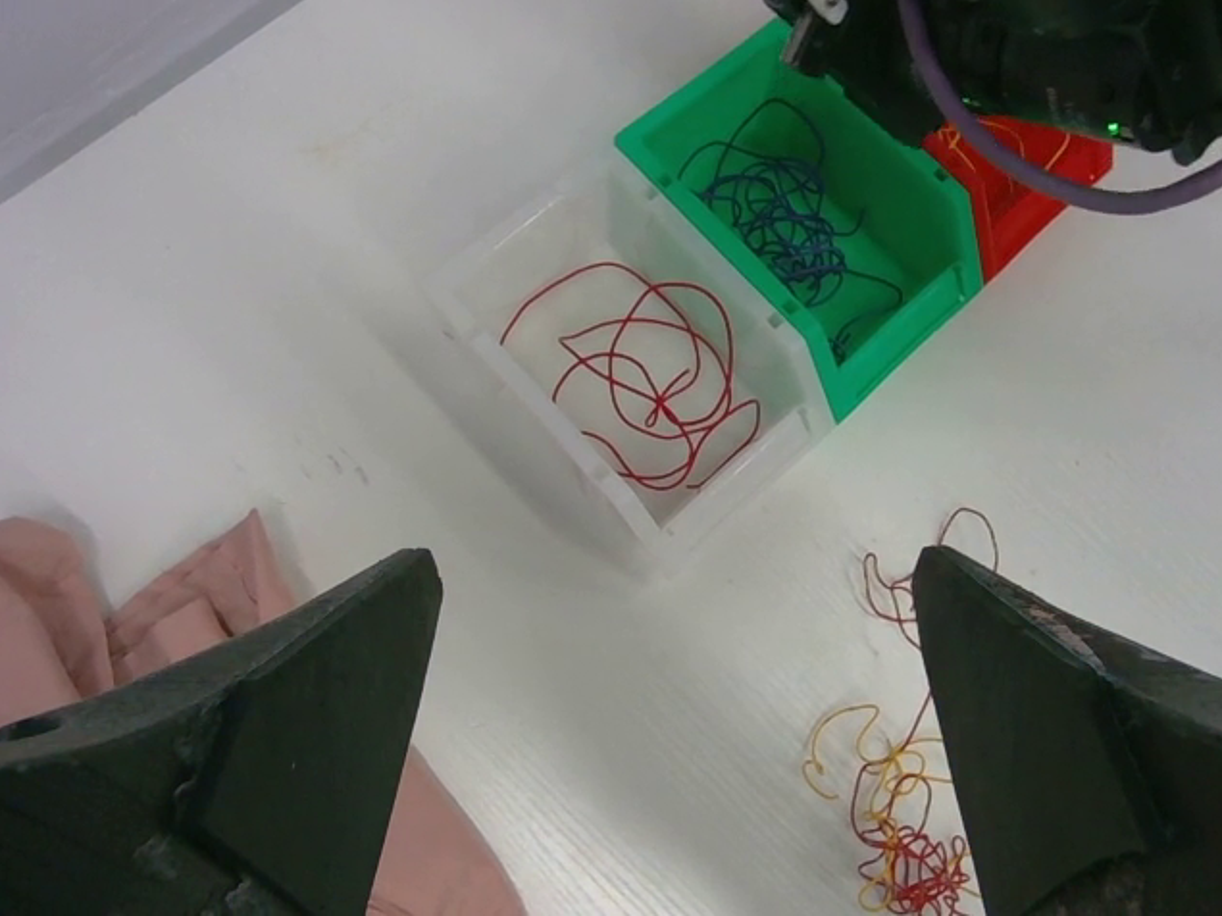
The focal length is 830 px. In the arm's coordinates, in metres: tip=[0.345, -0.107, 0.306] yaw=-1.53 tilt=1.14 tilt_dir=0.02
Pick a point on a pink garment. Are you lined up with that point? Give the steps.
Pink garment: pixel (22, 651)
Where the gripper would land if lowered straight down: (654, 636)
Offset right in the image ≈ -0.274 m
Offset up in the image ≈ -0.008 m
Image right, in the arm's axes = (cos(yaw), sin(yaw)) = (cos(-1.53), sin(-1.53)) = (0.041, -0.999)
Image up, in the arm's axes = (-sin(yaw), cos(yaw)) = (0.999, 0.041)
Move = offset right × image right + offset up × image up = -0.274 × (0.041, -0.999) + (-0.008) × (0.999, 0.041) = (-0.019, 0.273) m
Goal = tip + move = (0.345, -0.107) + (-0.019, 0.273) = (0.326, 0.166) m
Distance to move = √((-0.019)² + 0.273²) = 0.274 m
Lined up (within 0.02 m)? 0.274 ≥ 0.02, so no
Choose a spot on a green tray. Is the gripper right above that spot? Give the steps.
Green tray: pixel (913, 243)
Where the gripper would land if lowered straight down: (654, 636)
Offset right in the image ≈ 0.145 m
Offset up in the image ≈ 0.213 m
Image right, in the arm's axes = (cos(yaw), sin(yaw)) = (cos(-1.53), sin(-1.53)) = (0.041, -0.999)
Image up, in the arm's axes = (-sin(yaw), cos(yaw)) = (0.999, 0.041)
Move = offset right × image right + offset up × image up = 0.145 × (0.041, -0.999) + 0.213 × (0.999, 0.041) = (0.219, -0.136) m
Goal = tip + move = (0.345, -0.107) + (0.219, -0.136) = (0.564, -0.243) m
Distance to move = √(0.219² + (-0.136)²) = 0.258 m
Lined up (within 0.02 m)? 0.258 ≥ 0.02, so no
